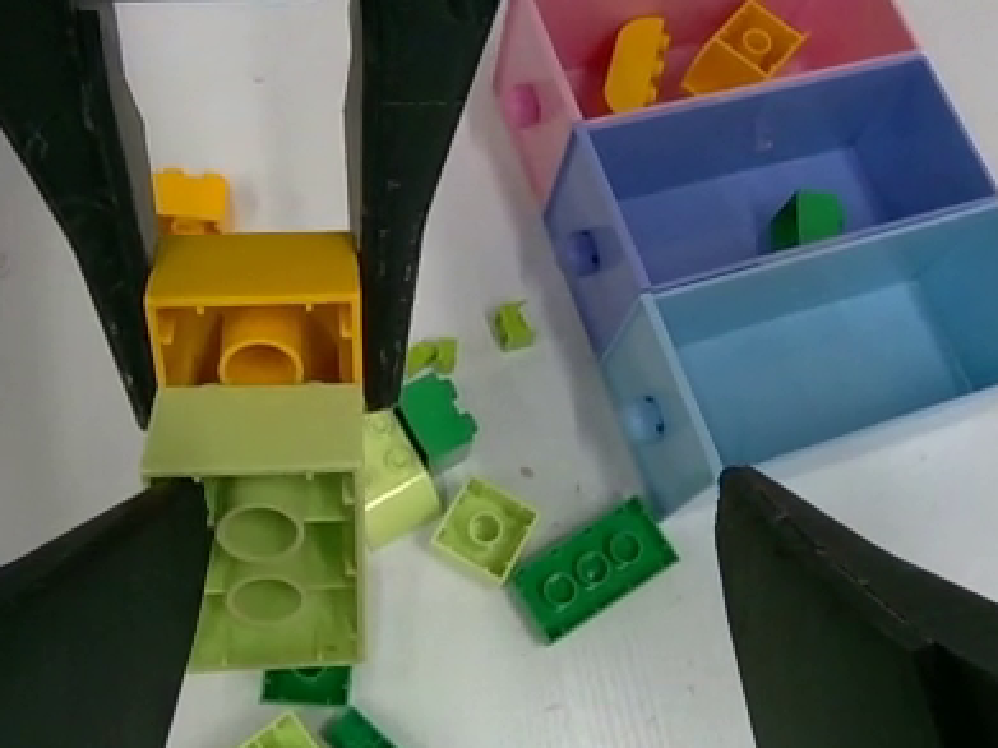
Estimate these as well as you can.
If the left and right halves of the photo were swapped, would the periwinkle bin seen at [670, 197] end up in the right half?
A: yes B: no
B
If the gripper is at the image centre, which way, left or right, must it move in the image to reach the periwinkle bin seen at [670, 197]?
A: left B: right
B
